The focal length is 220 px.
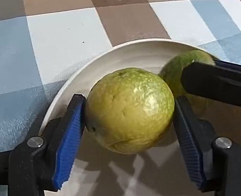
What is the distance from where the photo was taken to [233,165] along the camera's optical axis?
6.8 centimetres

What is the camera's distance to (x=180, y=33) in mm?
242

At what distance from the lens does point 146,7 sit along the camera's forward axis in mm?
241

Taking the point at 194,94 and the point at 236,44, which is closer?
the point at 194,94

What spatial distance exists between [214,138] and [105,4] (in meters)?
0.188

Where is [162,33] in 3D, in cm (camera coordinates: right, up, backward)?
(4.7, 7.1, -23.3)

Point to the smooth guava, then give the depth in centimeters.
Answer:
(130,110), 11.3 centimeters

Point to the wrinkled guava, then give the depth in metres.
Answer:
[178, 70], 0.155 metres

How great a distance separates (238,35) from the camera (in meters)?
0.284

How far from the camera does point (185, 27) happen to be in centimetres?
24.9

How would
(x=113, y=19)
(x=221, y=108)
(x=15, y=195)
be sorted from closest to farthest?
(x=15, y=195) < (x=221, y=108) < (x=113, y=19)

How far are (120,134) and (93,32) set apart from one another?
122 millimetres

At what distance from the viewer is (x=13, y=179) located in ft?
0.209

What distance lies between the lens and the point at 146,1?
0.800 ft

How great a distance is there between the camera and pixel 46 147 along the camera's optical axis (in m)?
0.084

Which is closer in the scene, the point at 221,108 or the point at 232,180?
the point at 232,180

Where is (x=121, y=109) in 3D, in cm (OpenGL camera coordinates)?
(0.0, -0.6, -11.4)

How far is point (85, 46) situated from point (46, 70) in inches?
1.74
